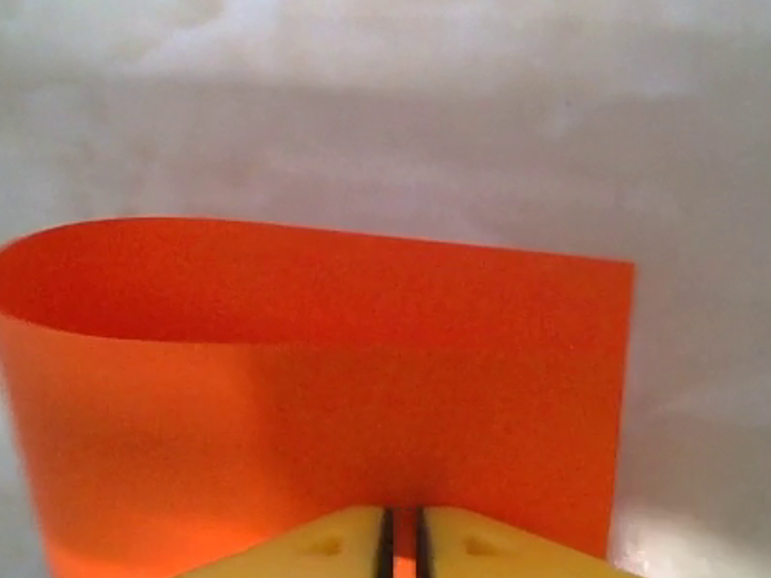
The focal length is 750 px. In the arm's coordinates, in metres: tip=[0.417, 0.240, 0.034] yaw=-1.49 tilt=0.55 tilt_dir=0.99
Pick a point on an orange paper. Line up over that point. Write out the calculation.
Orange paper: at (220, 384)
Spot straight below the gripper: (463, 482)
Gap right in the picture ≈ -0.028 m
Gap up in the picture ≈ 0.017 m
Picture right, in the arm's axes = (cos(yaw), sin(yaw)) = (cos(-1.49), sin(-1.49)) = (0.081, -0.997)
Picture up, in the arm's axes = (-sin(yaw), cos(yaw)) = (0.997, 0.081)
Move = gap right × picture right + gap up × picture up = -0.028 × (0.081, -0.997) + 0.017 × (0.997, 0.081) = (0.015, 0.029) m
New position = tip + move = (0.417, 0.240) + (0.015, 0.029) = (0.432, 0.269) m
Length of the move = √(0.015² + 0.029²) = 0.033 m
Already lined up (within 0.02 m)? 0.033 ≥ 0.02, so no
